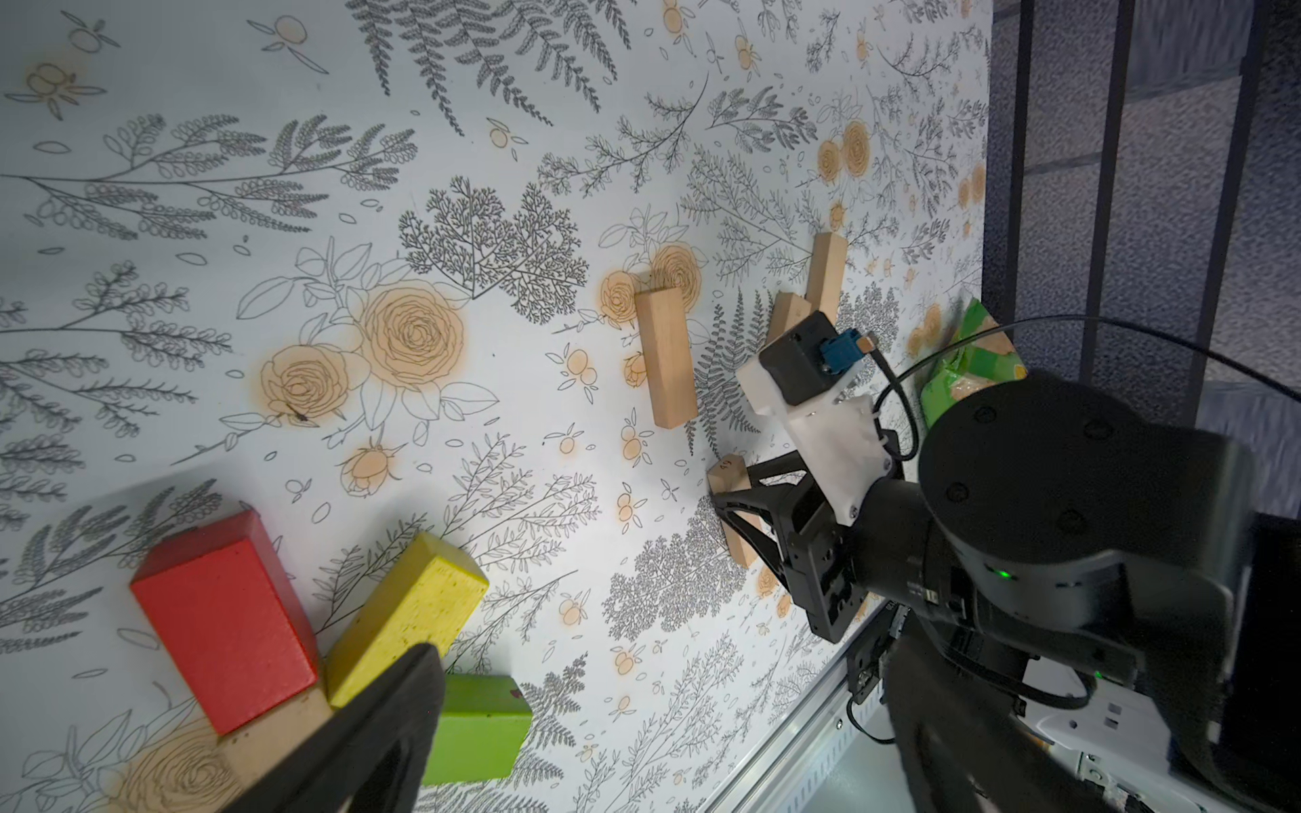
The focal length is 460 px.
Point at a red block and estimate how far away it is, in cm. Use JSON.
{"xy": [210, 585], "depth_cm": 14.3}
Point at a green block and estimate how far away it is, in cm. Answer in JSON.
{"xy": [485, 721], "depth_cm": 20.5}
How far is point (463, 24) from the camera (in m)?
0.190
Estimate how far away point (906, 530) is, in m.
0.224
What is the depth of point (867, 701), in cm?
50.6
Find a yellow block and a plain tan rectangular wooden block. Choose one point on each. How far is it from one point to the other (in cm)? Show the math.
Yellow block: pixel (427, 597), depth ≈ 18.2 cm
Plain tan rectangular wooden block: pixel (661, 314), depth ≈ 25.4 cm
Difference in the image plane ≈ 15.2 cm
Depth difference = 25.4 - 18.2 = 7.2 cm
Straight-line distance = sqrt(difference in the image plane^2 + depth difference^2) = sqrt(15.2^2 + 7.2^2) = 16.8 cm
